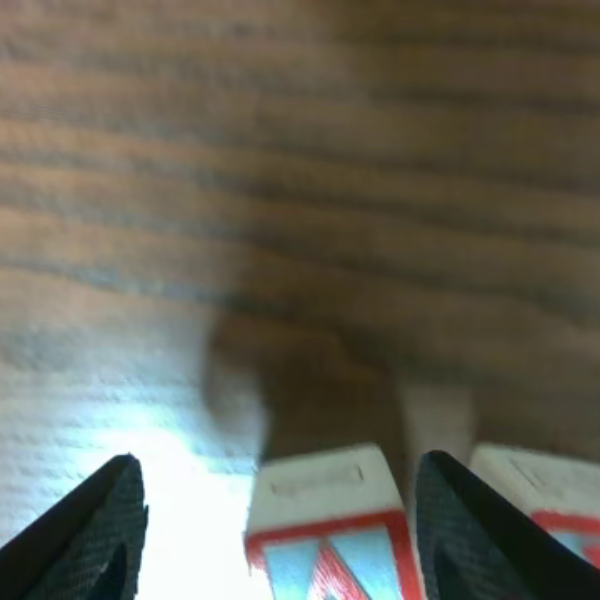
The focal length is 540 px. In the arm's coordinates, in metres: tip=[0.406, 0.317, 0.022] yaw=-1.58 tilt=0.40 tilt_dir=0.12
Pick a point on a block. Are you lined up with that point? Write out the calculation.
Block: pixel (329, 540)
Going straight down, the gripper lands at: (280, 443)
Offset right in the image: about 0.010 m
Offset up in the image: about -0.009 m
Image right, in the arm's axes = (cos(yaw), sin(yaw)) = (cos(-1.58), sin(-1.58)) = (-0.009, -1.000)
Image up, in the arm's axes = (-sin(yaw), cos(yaw)) = (1.000, -0.009)
Move = offset right * image right + offset up * image up = 0.010 * (-0.009, -1.000) + (-0.009) * (1.000, -0.009) = (-0.009, -0.010) m
Goal = tip + move = (0.406, 0.317) + (-0.009, -0.010) = (0.397, 0.307) m
Length of the move = sqrt((-0.009)^2 + (-0.010)^2) = 0.013 m
Lined up (within 0.02 m)? 0.013 < 0.02, so yes
